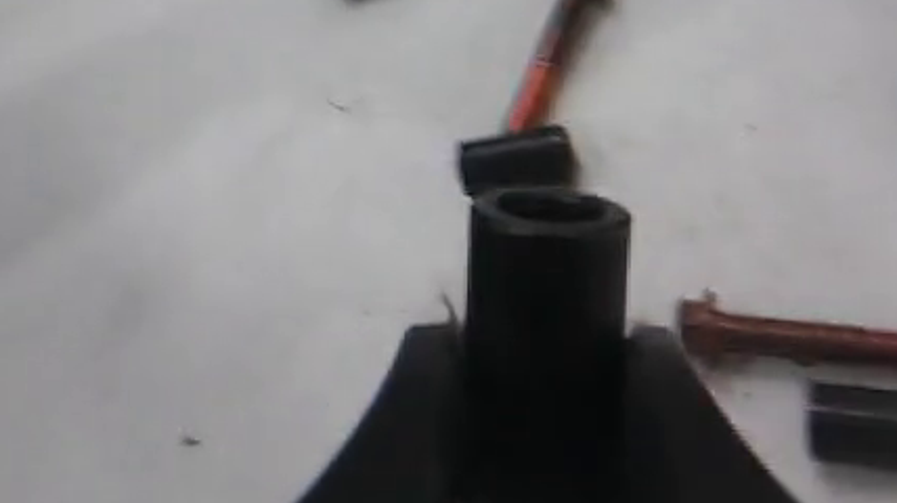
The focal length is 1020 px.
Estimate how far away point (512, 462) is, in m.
0.103
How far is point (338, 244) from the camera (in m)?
0.314
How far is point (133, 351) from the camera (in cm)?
31.1
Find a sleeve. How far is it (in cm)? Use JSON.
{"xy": [548, 298], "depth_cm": 10.0}
